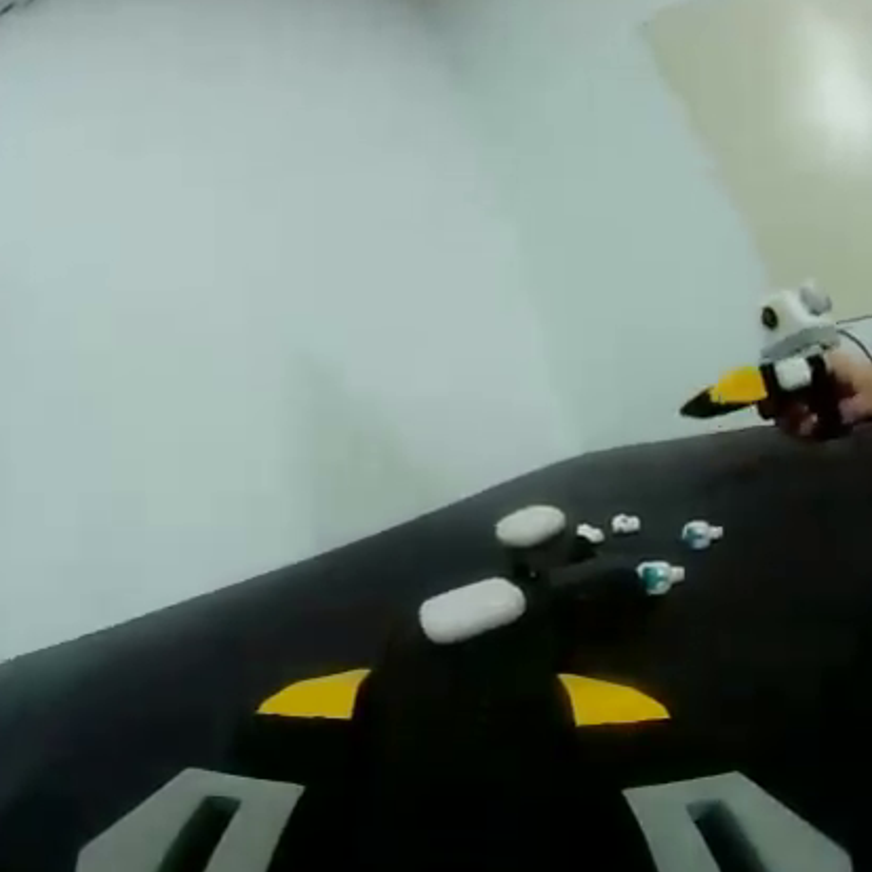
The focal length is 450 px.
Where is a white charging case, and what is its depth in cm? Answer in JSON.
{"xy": [472, 611], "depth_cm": 23.0}
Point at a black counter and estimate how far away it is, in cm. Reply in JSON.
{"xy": [154, 681], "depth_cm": 23.8}
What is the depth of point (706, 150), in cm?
57.1
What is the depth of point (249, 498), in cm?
56.8
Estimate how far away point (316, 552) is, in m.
0.63
